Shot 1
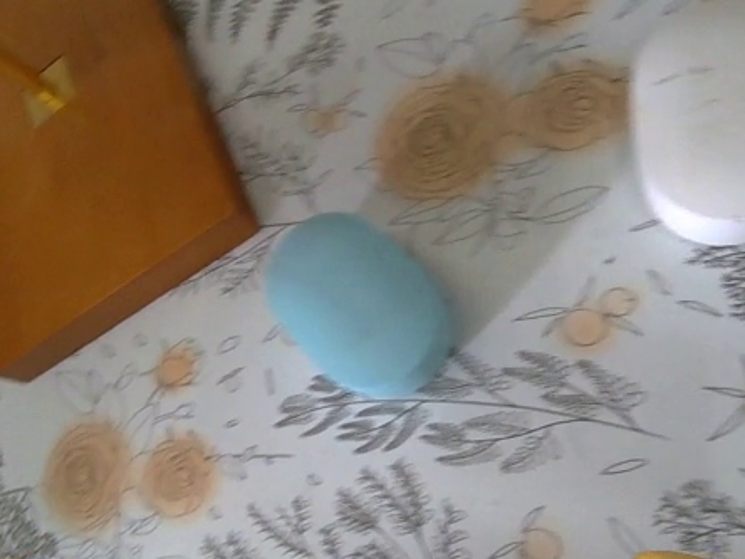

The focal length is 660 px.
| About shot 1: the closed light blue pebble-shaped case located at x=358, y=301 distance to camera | 0.181 meters |
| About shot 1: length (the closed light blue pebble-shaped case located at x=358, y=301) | 0.062 meters |
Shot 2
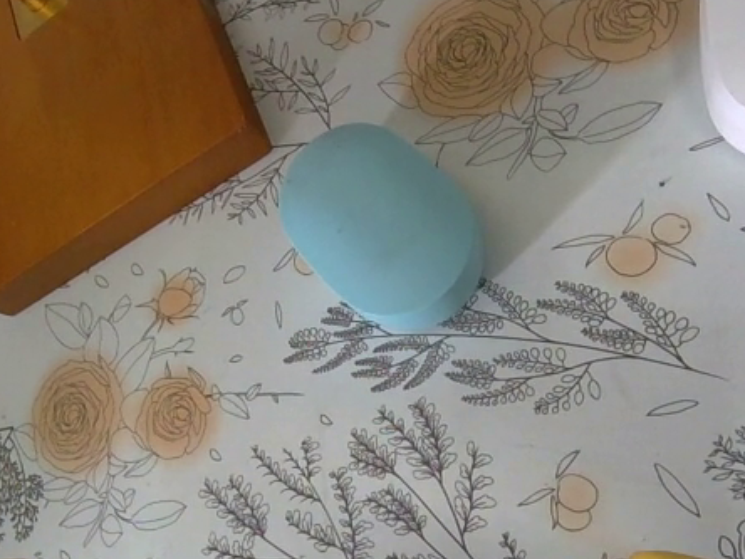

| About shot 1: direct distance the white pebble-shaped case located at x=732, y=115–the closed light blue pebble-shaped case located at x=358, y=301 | 0.100 meters |
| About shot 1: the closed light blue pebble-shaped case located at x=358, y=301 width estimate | 0.041 meters |
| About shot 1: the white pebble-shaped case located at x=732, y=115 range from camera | 0.152 meters |
